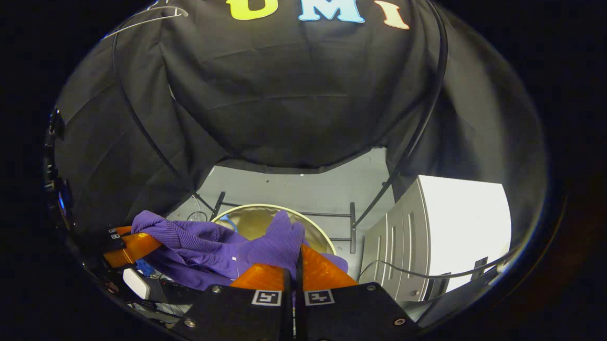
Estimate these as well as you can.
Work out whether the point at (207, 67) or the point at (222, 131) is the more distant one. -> the point at (222, 131)
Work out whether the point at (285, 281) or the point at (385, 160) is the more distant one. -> the point at (385, 160)
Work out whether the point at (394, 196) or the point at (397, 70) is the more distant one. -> the point at (394, 196)
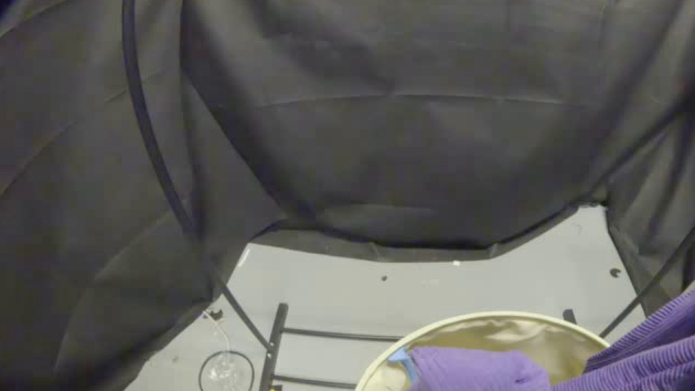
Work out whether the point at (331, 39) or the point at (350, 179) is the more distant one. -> the point at (350, 179)
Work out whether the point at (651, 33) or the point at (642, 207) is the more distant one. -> the point at (642, 207)
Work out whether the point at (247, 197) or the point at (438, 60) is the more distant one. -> the point at (247, 197)
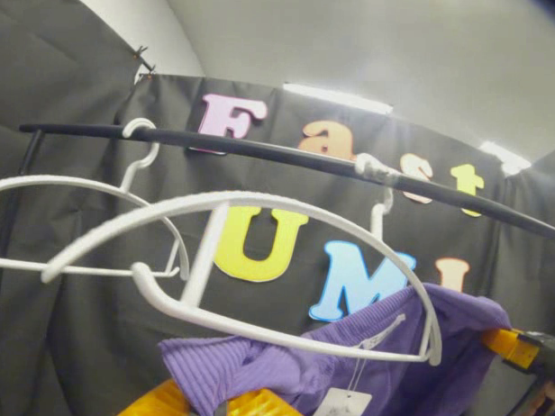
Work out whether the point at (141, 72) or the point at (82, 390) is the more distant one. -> the point at (141, 72)
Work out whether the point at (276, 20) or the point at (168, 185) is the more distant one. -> the point at (276, 20)
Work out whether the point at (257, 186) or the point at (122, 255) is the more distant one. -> the point at (257, 186)
